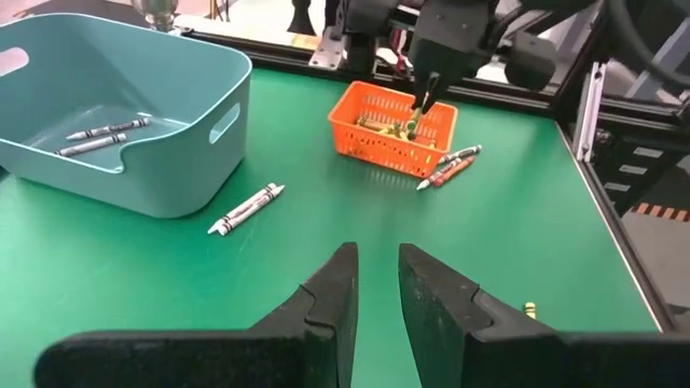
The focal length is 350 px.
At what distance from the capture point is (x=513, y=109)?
59.9 centimetres

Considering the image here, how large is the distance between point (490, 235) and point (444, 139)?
0.434 ft

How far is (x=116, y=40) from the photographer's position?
425 millimetres

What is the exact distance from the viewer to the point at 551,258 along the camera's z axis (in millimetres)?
386

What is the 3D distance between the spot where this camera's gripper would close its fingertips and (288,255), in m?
0.26

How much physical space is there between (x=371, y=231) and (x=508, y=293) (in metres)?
0.15

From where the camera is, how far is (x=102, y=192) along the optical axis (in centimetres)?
34.0

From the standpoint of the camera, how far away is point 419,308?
0.269 ft

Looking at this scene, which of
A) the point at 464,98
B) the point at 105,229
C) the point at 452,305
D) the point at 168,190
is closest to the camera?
the point at 452,305

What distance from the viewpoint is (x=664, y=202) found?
68.37 inches

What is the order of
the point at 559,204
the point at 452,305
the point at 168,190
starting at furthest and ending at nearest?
1. the point at 559,204
2. the point at 168,190
3. the point at 452,305

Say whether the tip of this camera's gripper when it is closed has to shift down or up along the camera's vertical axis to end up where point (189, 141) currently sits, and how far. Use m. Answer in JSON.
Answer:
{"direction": "up", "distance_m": 0.067}

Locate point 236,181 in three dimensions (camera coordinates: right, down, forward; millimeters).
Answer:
(-133, -19, 415)

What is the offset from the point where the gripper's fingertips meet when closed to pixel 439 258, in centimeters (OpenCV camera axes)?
(8.6, 4.5, 26.0)

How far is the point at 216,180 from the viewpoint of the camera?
1.229 ft

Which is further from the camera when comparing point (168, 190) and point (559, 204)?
point (559, 204)

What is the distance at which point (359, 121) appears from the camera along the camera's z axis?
0.52m

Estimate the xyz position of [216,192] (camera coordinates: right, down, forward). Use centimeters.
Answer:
(-15.1, -0.6, 39.9)

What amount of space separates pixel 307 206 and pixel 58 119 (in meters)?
0.34

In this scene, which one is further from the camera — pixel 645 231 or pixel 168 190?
pixel 645 231

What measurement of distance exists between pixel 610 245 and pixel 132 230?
0.53 m

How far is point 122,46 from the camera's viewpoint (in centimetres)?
42.9

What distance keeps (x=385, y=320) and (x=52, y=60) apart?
487 mm

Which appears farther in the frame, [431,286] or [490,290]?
[490,290]

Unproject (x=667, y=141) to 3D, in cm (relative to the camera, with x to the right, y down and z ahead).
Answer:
(54.6, -9.5, 58.9)

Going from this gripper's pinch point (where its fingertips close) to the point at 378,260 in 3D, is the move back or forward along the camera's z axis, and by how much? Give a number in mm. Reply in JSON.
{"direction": "forward", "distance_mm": 249}

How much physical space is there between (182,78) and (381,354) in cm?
39.1
